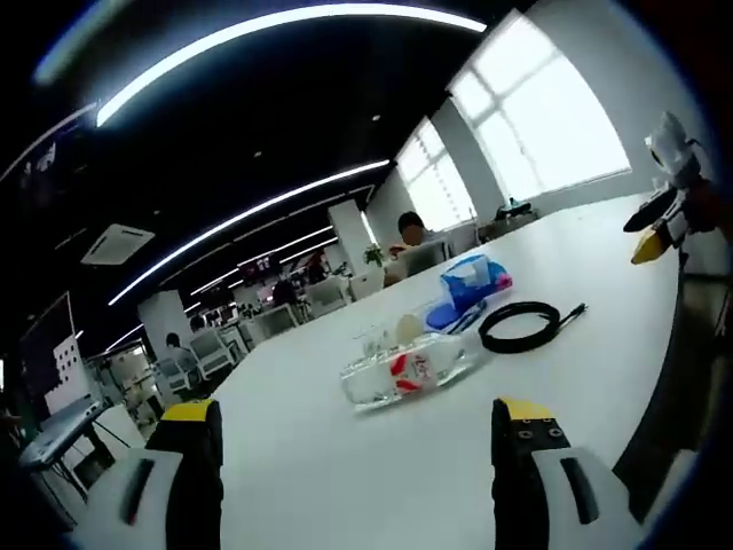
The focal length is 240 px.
Question: Work out how far point (560, 394) is from the camera's viewpoint. (in m) A rough figure will do.
Answer: The distance between the lens and point (560, 394) is 0.15 m.

Question: how far away is point (348, 201) from point (560, 394)
(in m) A rough figure will do.
Answer: As the crow flies, point (560, 394) to point (348, 201) is 5.83 m.

Question: what is the distance from camera to point (475, 185) minus the distance to point (380, 397)
(in m) A rough figure will do.
Answer: Relative to the camera, point (475, 185) is deeper than point (380, 397) by 2.68 m.

Question: Is the separation between point (274, 386) and the camera under 1 m?
Answer: Yes.

Question: What distance separates point (353, 492) from the camera? (in m) A rough figure will do.
Answer: Point (353, 492) is at a depth of 0.15 m.

Question: How far away from the viewer does point (348, 201) sit? (in m) A rough figure will do.
Answer: Point (348, 201) appears at a camera distance of 5.52 m.

